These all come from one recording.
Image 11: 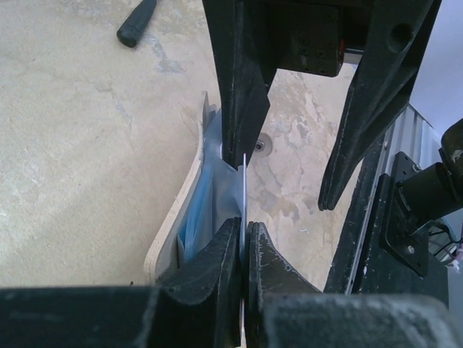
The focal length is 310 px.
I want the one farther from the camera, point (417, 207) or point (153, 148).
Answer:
point (417, 207)
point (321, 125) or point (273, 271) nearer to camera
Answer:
point (273, 271)
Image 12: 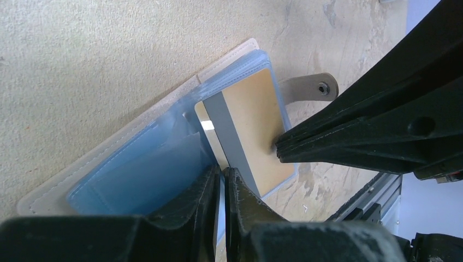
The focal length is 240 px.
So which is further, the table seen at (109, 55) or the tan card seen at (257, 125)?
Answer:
the tan card
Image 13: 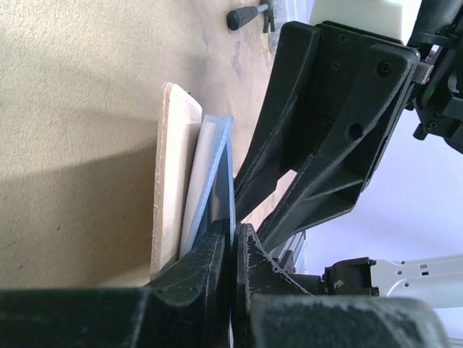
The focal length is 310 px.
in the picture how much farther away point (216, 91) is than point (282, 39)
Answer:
0.116 m
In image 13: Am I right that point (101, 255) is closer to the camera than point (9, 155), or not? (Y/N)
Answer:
N
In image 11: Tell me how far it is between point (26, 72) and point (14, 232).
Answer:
0.123 m
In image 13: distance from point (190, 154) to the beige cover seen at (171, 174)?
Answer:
0.014 m
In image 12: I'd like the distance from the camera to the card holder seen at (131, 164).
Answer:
0.113 m
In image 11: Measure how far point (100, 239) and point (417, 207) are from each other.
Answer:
0.355 m
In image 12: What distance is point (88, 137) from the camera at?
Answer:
0.106 m
